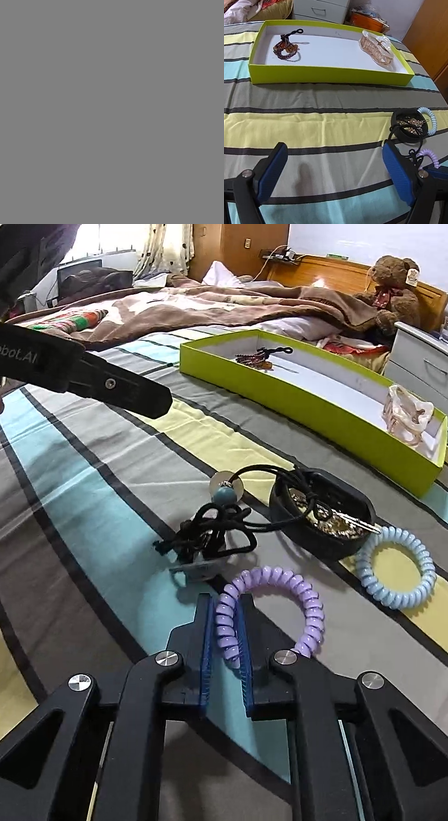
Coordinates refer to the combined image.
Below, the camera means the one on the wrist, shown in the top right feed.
Please determine how far apart the dish at 409,127 and point 297,115 are. (in meters) approx. 0.15 m
From the camera, how far is the green tray at 329,79 in meters? approx. 0.20 m
point 406,26 or the dish at 409,127 nearer to camera the dish at 409,127
Is it more than 0.2 m from the camera to point 338,219? Reply YES or NO. NO
Could you figure out which of point 323,96 and point 297,115 is farther away? point 323,96
Of point 384,25 and point 244,125, is the latter farther from the camera? Reply YES or NO. NO
Can you tell how far point 342,191 is from the camera in meters? approx. 0.13 m
